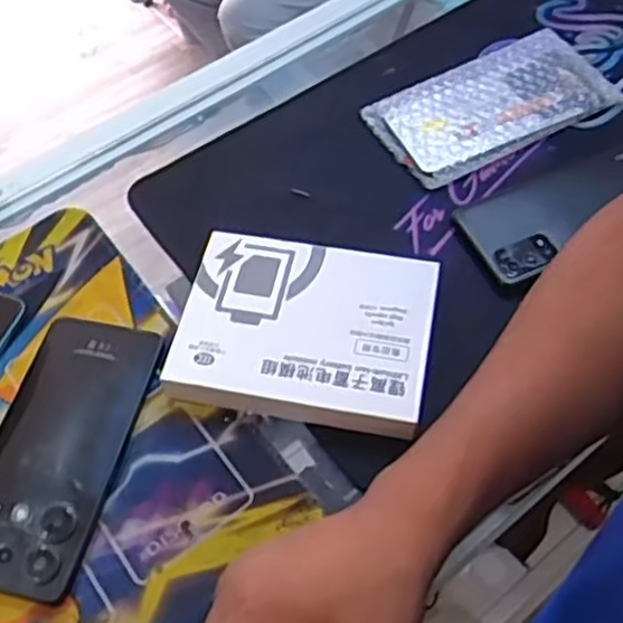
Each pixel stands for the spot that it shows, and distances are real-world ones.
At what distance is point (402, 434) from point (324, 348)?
0.07 meters

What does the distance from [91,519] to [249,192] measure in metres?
0.24

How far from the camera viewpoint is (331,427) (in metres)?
0.46

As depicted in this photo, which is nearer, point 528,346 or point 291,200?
point 528,346

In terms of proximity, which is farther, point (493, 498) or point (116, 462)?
point (116, 462)

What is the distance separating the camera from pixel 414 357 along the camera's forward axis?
1.489 feet

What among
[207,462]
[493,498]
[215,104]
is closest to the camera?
[493,498]

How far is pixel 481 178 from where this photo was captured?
0.56 metres

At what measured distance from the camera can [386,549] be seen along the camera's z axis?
36.2 centimetres

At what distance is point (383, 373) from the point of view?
1.476 feet

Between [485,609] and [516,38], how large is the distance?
31.69 inches

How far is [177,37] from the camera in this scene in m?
2.27

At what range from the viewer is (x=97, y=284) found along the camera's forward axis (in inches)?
20.36

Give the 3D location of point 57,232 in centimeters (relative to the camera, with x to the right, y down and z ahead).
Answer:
(-17.6, -5.5, 54.5)

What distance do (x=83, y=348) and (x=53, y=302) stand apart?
0.169ft

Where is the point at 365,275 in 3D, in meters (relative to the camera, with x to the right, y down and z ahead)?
(0.033, -0.022, 0.486)

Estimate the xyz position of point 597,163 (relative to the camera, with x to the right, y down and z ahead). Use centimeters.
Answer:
(20.0, -10.3, 54.5)

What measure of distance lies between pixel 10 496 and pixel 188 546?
101 mm

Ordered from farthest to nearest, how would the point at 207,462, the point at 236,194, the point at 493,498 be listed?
the point at 236,194
the point at 207,462
the point at 493,498

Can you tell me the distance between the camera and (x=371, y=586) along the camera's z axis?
350mm

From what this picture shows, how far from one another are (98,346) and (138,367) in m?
0.03

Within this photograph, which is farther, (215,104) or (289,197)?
(215,104)

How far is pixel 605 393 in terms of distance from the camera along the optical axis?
0.41 meters
